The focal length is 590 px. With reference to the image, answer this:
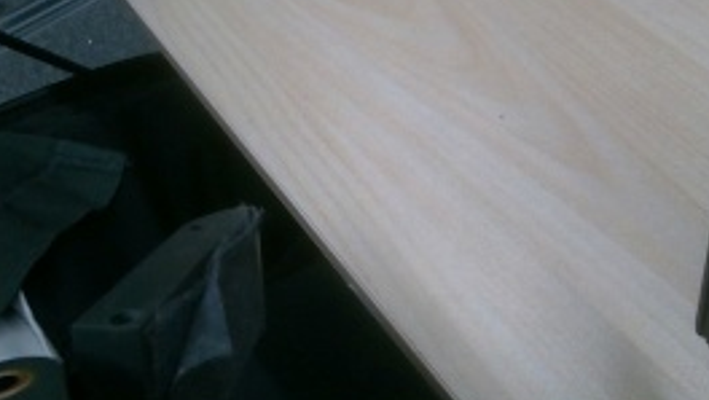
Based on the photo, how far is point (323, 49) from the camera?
0.176 m

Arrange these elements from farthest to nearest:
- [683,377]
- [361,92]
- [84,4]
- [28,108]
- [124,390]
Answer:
[84,4] → [28,108] → [361,92] → [683,377] → [124,390]

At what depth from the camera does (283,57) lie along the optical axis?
177mm

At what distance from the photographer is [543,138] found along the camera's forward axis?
14.7 centimetres

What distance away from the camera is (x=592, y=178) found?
0.455 ft

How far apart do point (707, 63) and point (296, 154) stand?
0.115 m

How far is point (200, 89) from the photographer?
0.579ft

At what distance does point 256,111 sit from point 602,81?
96 mm

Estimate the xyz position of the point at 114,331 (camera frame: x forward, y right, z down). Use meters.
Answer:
(0.066, -0.025, 0.014)

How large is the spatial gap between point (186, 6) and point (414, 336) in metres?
0.134

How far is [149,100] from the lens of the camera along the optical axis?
0.354 meters

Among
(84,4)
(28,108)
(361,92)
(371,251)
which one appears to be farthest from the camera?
(84,4)

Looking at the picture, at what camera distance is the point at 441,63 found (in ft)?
0.544

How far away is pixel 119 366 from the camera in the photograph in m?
0.066

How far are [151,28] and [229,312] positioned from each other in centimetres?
13.8

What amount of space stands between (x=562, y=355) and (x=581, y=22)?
0.328 feet

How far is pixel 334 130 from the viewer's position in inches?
6.30

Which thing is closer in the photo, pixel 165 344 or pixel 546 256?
pixel 165 344

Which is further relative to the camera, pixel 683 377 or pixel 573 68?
pixel 573 68

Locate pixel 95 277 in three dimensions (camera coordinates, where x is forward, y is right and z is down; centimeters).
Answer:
(26.9, -11.1, 3.4)

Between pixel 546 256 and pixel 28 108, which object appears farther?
pixel 28 108

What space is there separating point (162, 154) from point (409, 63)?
0.190 meters

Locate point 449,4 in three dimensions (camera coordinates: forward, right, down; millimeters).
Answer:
(178, 30, -61)
